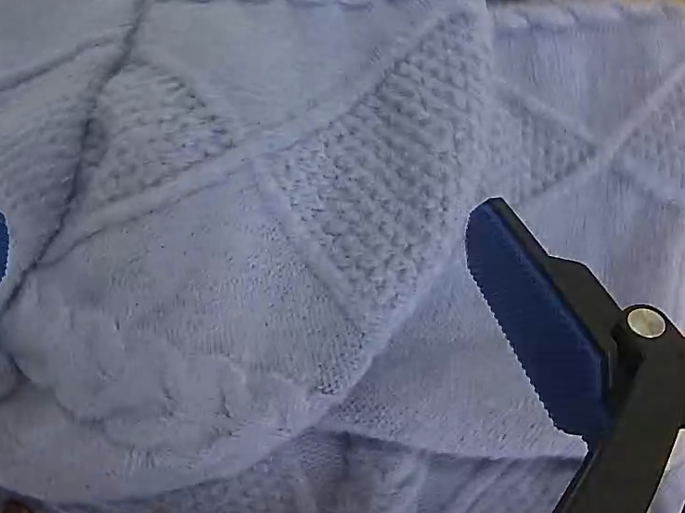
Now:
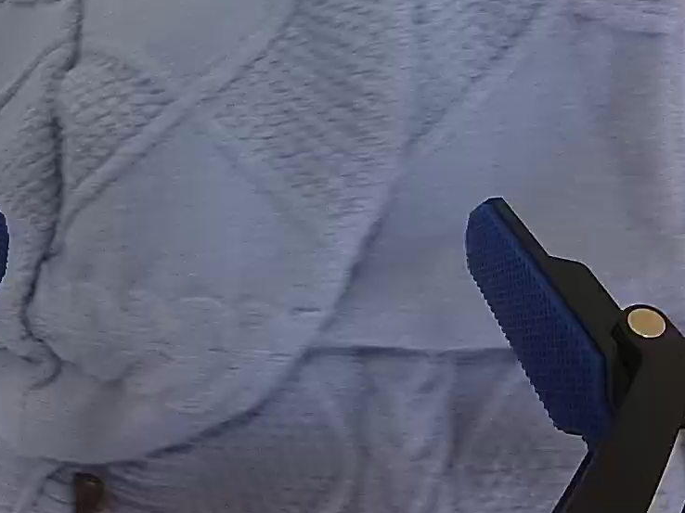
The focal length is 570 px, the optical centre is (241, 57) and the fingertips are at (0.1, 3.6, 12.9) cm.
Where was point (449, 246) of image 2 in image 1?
[457, 355]
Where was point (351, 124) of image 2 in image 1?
[414, 223]
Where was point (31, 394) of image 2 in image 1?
out of view
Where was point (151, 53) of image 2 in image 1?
[220, 88]
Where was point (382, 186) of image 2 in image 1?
[425, 288]
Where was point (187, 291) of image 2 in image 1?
[204, 347]
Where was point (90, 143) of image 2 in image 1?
[136, 164]
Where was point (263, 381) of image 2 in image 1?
[256, 452]
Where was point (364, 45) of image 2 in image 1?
[444, 150]
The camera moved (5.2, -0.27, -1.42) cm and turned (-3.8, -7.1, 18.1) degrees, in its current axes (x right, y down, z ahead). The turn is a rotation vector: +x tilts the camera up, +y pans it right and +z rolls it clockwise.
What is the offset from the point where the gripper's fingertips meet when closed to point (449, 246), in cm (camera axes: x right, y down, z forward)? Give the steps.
In image 1: (457, 355)
Lens distortion: too large to triangulate
Depth by eye ≈ 16.8 cm
Right of the camera ≈ 6.7 cm
Down from the camera ≈ 6.1 cm
Offset = (right, down, depth) - fingertips = (6.7, 6.1, 16.8) - (0.1, 3.6, 12.9) = (6.6, 2.5, 3.9) cm
Would closing now pinch that exact spot? no
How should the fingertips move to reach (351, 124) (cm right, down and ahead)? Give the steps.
In image 1: (414, 223)
Lens distortion: large, but it has little effect on this depth
Without the rotation = (414, 223) rotated by (3.8, 7.1, -18.1) degrees = (530, 116)
Shift in x = 530 - 351 = 179 px
Pixels from centre = 530 - 241 = 289 px
Depth = (focal length * move right - pixels from centre * move ahead) / shift = (570 * 5.2 - 289 * (-1.42)) / 179 = (2964 - (-410.38)) / 179 = 3374.38 / 179 = 18.9 cm
Right of the camera = (x - centre x) * depth / focal length = (351 - 241) * 18.9 / 570 = 3.6 cm
Down from the camera = (y - centre y) * depth / focal length = (124 - 57) * 18.9 / 570 = 2.2 cm
Offset = (right, down, depth) - fingertips = (3.6, 2.2, 18.9) - (0.1, 3.6, 12.9) = (3.5, -1.4, 6.0) cm
Would closing now pinch that exact spot? no
